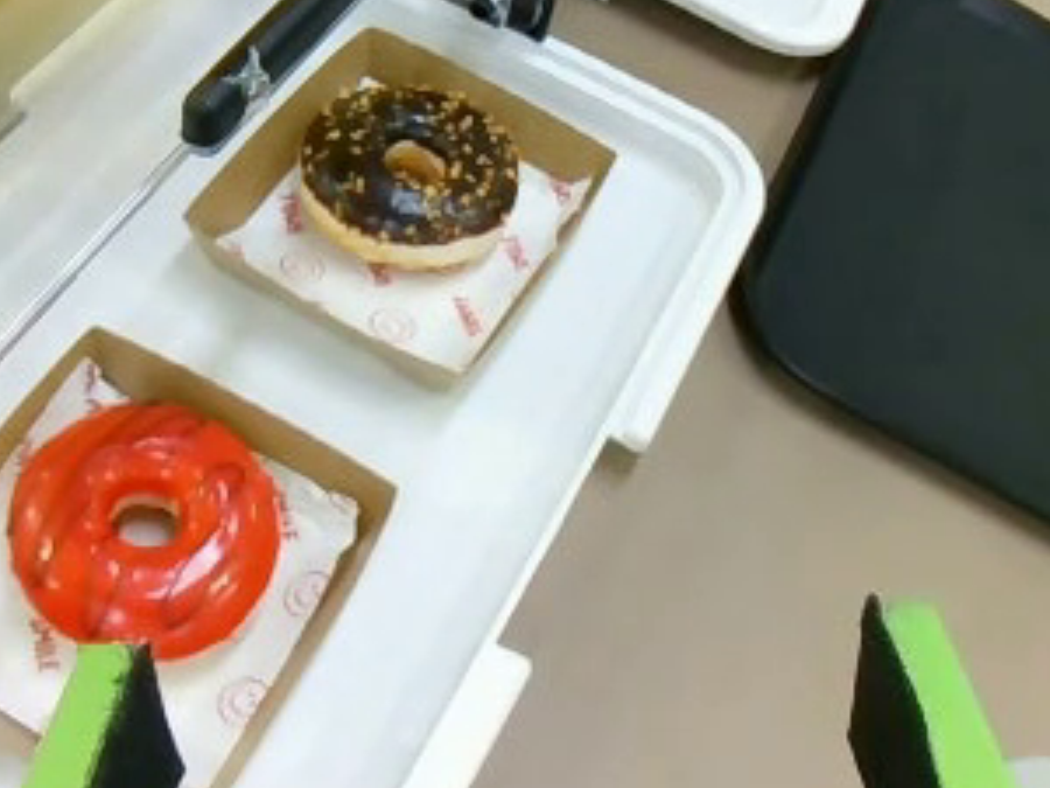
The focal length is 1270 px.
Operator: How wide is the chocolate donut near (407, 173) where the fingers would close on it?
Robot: around 8.9cm
